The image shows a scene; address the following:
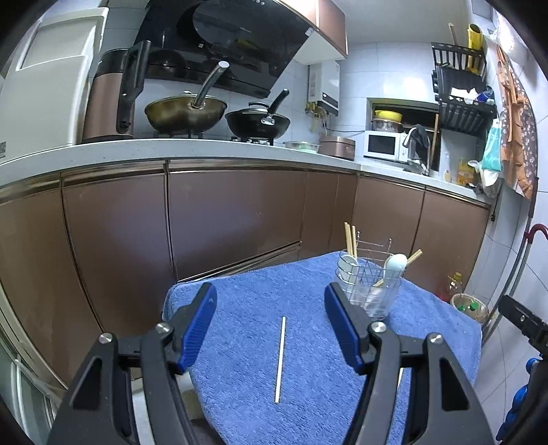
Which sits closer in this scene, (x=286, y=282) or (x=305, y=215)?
(x=286, y=282)

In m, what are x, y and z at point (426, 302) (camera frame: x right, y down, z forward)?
(0.416, 0.192, 0.428)

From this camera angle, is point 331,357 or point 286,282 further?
point 286,282

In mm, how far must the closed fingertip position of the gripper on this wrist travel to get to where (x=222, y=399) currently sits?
217

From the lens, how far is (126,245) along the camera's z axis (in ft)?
1.326

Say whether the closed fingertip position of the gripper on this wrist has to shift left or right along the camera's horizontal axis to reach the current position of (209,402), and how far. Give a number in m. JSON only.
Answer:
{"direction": "left", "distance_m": 0.083}

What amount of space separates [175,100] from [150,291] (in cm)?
58.3

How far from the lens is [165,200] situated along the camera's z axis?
1.486ft

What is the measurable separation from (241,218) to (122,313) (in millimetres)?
454

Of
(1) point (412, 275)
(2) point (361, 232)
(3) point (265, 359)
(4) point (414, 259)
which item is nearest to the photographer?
(3) point (265, 359)

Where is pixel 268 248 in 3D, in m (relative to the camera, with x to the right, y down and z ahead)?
(-0.013, 0.065, 0.781)

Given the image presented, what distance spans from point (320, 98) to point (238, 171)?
51.90 inches

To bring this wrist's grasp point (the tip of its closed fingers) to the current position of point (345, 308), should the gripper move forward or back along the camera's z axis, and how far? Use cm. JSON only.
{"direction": "back", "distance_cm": 3.9}

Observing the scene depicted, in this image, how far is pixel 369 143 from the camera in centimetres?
159.6

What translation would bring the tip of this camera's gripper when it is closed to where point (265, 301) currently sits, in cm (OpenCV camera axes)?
(-1.2, 12.0, 31.3)

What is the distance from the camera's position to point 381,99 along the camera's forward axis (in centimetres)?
144.1

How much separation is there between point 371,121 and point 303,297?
6.060 feet

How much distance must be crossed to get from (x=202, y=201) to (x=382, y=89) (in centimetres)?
187.8

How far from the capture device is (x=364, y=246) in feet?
4.310

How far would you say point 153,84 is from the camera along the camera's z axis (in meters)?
0.717

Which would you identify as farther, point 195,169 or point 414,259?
point 195,169

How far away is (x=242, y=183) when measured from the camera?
1.999 feet

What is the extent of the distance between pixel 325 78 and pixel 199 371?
6.417ft

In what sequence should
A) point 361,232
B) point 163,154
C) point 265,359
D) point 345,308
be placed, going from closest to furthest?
1. point 345,308
2. point 265,359
3. point 163,154
4. point 361,232

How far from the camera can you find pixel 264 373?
262 mm

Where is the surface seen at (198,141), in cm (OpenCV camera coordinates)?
(-17.6, -21.5, 45.7)

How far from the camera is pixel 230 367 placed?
0.267 metres
